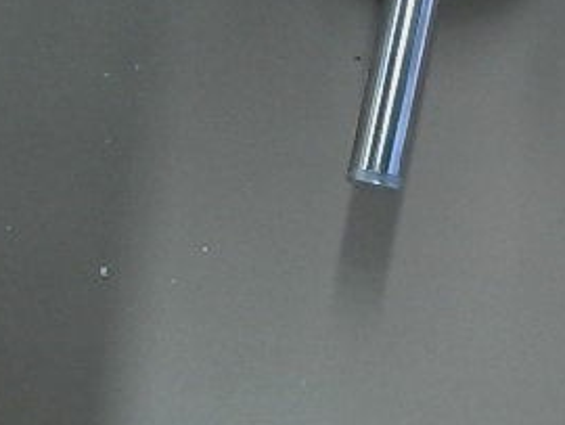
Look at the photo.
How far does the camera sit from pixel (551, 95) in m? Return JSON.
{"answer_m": 0.360}
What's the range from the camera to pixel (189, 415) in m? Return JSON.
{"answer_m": 0.363}
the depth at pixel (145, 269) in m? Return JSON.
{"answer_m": 0.364}
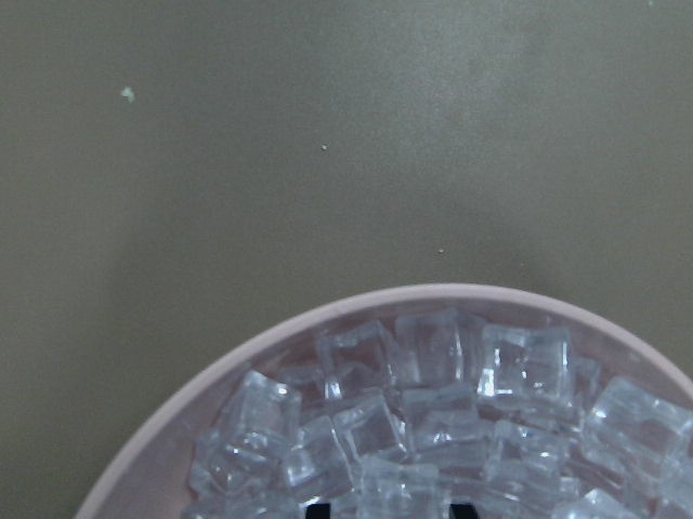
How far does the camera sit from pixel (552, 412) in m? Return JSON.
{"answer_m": 0.182}
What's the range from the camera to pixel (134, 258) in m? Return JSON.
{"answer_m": 0.209}
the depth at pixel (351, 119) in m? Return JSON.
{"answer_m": 0.225}
